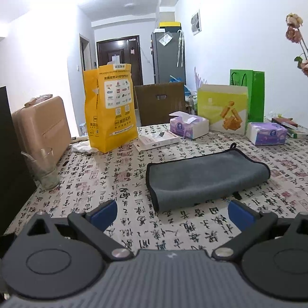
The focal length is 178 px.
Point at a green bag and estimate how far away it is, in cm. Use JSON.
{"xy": [252, 95], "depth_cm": 68.1}
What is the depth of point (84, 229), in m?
0.072
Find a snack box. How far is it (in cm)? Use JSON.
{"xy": [223, 109], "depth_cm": 68.7}
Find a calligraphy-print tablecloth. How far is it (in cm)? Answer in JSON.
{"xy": [103, 180], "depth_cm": 46.2}
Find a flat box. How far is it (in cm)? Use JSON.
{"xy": [156, 141], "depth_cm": 62.9}
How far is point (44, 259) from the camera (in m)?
0.044
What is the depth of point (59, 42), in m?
1.940
